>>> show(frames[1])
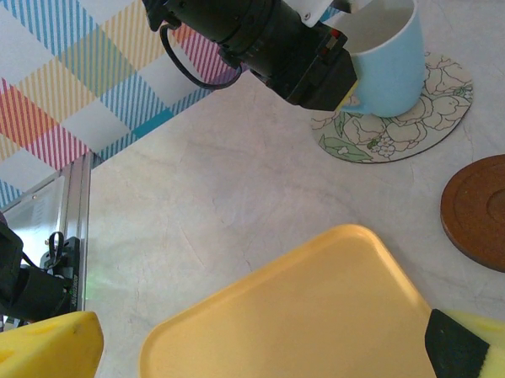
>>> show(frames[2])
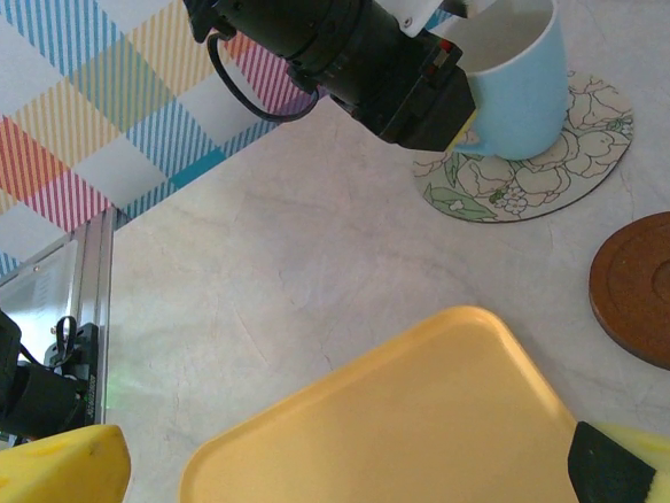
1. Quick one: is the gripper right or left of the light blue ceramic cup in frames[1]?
left
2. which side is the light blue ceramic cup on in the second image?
right
